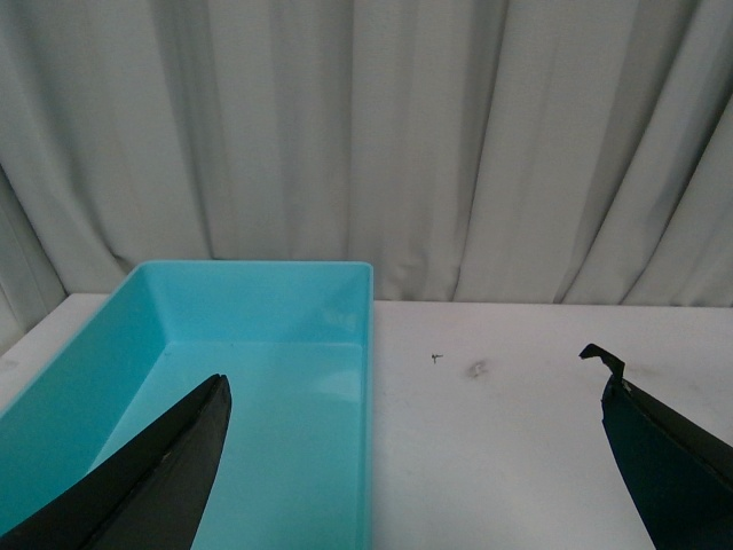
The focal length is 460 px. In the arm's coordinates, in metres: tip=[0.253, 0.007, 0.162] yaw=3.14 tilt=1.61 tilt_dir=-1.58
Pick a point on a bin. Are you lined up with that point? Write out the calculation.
Bin: at (369, 345)
Going straight down, the gripper lands: below the image
Offset right in the image ≈ -0.001 m
Offset up in the image ≈ 0.231 m
Image right, in the arm's axes = (cos(yaw), sin(yaw)) = (cos(3.14), sin(3.14)) = (-1.000, 0.002)
Image up, in the arm's axes = (-sin(yaw), cos(yaw)) = (-0.002, -1.000)
Move = offset right · image right + offset up · image up = -0.001 · (-1.000, 0.002) + 0.231 · (-0.002, -1.000) = (0.001, -0.231) m
Target = tip + move = (0.253, 0.007) + (0.001, -0.231) = (0.254, -0.224) m
Distance to move = √(0.001² + (-0.231)²) = 0.231 m
Lined up (within 0.02 m)? 0.231 ≥ 0.02, so no
